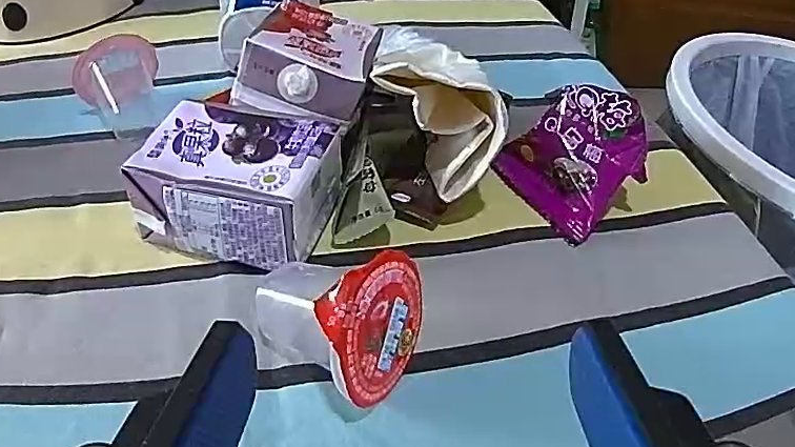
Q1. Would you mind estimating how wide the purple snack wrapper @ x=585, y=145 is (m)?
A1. About 0.044 m

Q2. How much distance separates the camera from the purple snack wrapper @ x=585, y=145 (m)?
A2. About 0.264 m

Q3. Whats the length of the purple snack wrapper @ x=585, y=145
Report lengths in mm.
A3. About 63 mm

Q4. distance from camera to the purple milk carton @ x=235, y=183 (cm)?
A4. About 21.7 cm

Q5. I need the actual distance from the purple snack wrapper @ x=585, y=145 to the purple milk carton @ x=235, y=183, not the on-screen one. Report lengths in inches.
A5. About 5.6 in

